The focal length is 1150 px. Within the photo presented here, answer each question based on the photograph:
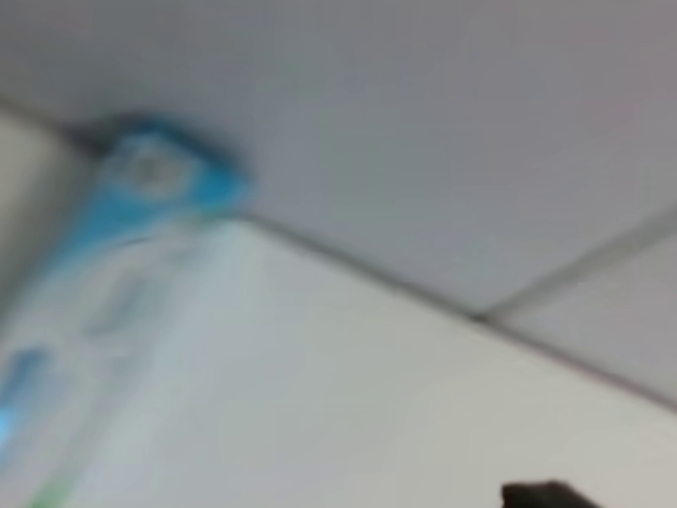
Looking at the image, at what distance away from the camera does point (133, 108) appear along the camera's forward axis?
1.281 ft

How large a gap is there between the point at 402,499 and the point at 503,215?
13.4 centimetres

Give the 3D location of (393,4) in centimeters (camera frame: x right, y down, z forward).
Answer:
(1.3, -6.0, 28.5)

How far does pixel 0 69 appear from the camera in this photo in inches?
15.76

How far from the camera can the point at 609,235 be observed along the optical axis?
1.175 ft

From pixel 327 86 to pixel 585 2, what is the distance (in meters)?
0.093

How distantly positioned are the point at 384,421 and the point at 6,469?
5.68 inches

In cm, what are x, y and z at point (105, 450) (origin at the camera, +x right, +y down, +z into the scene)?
(-8.5, 7.2, 41.6)

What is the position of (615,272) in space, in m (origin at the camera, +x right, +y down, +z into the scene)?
(0.090, 0.006, 0.381)

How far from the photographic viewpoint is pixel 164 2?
32.2 centimetres

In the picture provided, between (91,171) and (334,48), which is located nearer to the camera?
(334,48)

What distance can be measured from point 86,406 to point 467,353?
0.154 meters

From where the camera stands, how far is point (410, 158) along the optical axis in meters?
0.355

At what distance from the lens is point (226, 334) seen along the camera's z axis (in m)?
0.441

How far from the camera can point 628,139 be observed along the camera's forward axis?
0.305 metres

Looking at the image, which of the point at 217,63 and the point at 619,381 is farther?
the point at 619,381

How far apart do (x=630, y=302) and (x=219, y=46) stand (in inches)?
6.56

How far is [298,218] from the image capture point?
43.0 centimetres

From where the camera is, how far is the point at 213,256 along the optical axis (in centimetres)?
45.0

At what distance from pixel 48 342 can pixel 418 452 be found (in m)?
0.149
